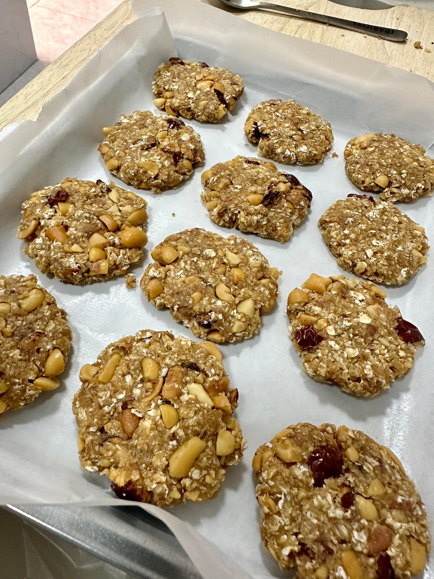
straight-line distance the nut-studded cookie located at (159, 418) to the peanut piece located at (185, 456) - 17 mm.
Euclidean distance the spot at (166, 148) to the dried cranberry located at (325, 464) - 172 mm.
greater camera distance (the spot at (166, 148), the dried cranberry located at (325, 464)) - The spot at (166, 148).
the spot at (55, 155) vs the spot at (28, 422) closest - The spot at (28, 422).
